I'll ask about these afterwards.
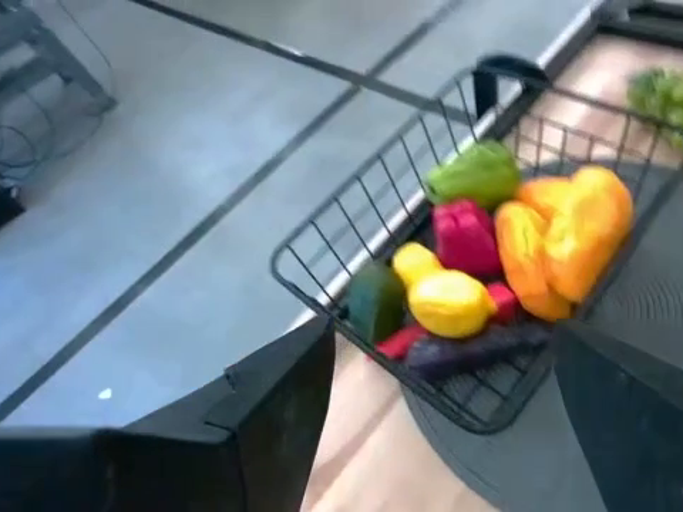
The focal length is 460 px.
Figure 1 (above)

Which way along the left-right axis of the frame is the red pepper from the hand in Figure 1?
Right.
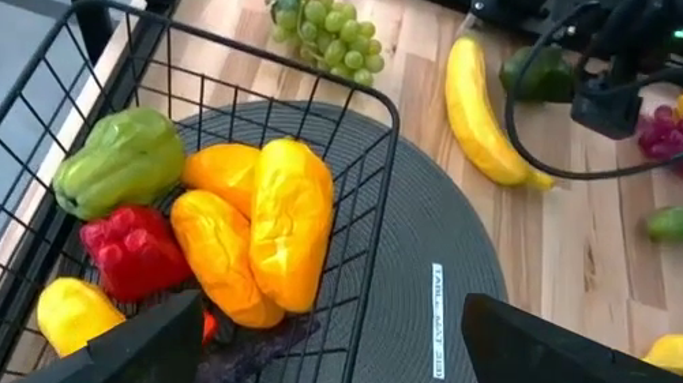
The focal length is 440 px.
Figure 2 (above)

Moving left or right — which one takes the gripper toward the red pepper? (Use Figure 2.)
Left.
